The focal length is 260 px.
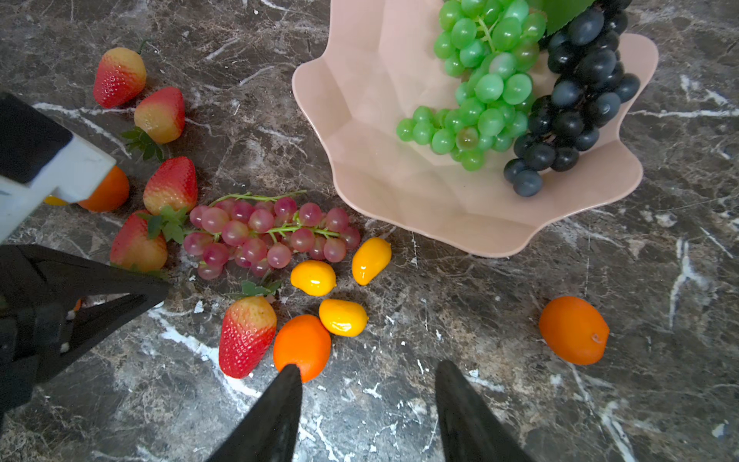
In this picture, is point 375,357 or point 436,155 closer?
point 375,357

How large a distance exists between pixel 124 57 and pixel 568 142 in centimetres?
40.4

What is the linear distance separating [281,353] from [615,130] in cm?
28.6

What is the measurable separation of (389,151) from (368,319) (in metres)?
0.138

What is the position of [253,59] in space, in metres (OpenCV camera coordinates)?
(-0.126, -0.172, 0.281)

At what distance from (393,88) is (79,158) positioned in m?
0.226

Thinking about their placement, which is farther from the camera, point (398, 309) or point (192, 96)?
point (192, 96)

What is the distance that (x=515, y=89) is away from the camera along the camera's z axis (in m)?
0.180

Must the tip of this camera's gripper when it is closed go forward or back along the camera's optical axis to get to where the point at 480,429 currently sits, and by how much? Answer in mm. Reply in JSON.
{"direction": "back", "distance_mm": 31}

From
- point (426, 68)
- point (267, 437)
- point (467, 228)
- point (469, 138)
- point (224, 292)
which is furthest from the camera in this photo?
point (426, 68)

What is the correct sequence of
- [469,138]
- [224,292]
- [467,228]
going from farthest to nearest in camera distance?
1. [224,292]
2. [469,138]
3. [467,228]

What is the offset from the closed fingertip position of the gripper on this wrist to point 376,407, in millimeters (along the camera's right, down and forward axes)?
(7, 81, 109)

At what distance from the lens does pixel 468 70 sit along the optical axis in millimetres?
228

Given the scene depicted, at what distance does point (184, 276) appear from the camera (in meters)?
0.235

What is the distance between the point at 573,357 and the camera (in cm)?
18.0

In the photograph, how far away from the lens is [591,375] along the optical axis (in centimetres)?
19.9

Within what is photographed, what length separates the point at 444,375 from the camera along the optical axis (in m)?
0.088

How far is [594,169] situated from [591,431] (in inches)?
7.10

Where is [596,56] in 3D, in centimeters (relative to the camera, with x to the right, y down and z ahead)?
(14.2, -10.1, 16.2)

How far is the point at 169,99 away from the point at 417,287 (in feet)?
0.939

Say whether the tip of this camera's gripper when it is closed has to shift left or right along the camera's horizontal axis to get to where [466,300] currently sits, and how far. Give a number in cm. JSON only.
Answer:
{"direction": "right", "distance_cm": 8.2}

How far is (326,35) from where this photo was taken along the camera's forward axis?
11.11 inches

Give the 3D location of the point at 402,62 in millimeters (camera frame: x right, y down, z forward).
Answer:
(32, -149, 248)

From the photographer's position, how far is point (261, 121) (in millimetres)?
264

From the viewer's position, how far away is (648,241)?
21.8 cm

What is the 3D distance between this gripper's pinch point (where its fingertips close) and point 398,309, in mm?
127
